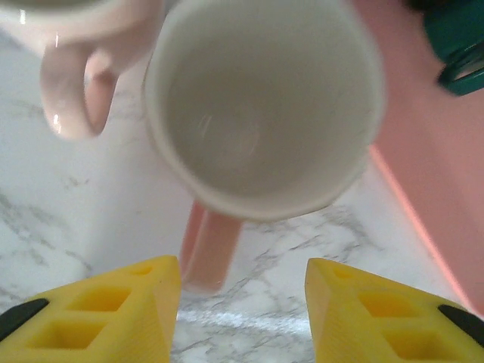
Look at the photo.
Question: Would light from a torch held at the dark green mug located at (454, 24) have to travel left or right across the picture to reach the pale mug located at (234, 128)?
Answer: Left.

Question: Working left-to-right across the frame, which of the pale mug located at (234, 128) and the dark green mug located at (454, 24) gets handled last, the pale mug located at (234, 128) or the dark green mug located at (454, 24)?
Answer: The dark green mug.

